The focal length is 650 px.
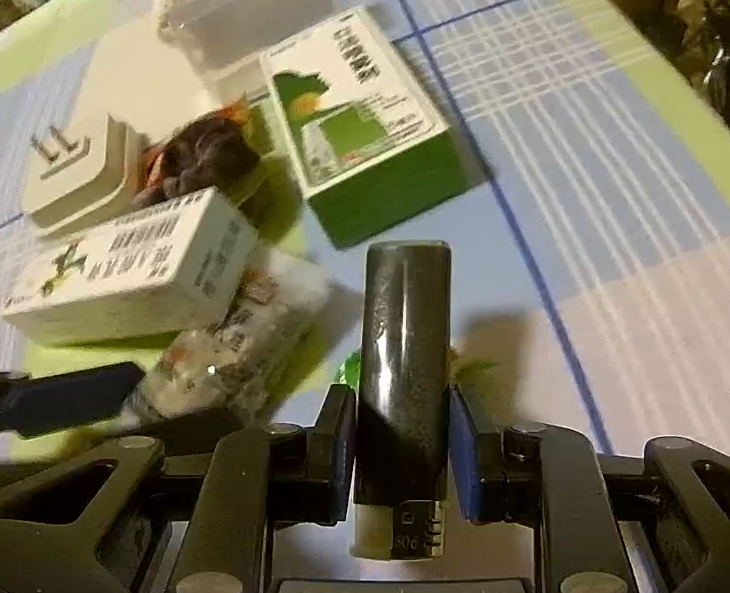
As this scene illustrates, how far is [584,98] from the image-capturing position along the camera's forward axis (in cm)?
24.7

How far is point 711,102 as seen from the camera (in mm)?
579

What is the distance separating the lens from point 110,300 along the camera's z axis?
216 mm

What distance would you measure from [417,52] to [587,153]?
110mm

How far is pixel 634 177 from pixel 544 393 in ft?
0.29

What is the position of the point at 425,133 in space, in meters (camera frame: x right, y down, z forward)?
(0.021, -0.056, 0.220)

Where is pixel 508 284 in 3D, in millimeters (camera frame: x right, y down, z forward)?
(47, -4, 212)

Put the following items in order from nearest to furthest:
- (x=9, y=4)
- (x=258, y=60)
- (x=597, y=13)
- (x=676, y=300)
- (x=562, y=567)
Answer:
(x=562, y=567), (x=676, y=300), (x=597, y=13), (x=258, y=60), (x=9, y=4)

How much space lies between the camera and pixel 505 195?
0.23m

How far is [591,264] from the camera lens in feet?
0.67

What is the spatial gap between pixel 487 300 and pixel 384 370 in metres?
0.08

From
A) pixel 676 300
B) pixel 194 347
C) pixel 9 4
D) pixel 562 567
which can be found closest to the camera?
pixel 562 567

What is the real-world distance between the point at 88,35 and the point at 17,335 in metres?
0.28

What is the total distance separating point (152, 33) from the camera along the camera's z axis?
0.41 metres

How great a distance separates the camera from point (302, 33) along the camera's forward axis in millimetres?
289

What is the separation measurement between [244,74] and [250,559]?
0.980 ft

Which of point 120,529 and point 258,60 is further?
point 258,60

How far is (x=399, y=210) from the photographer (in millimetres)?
238

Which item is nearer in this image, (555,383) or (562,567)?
(562,567)

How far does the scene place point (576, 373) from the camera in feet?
0.61

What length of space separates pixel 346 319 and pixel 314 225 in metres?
0.05

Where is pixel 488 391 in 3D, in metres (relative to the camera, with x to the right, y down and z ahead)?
(0.037, 0.029, 0.193)
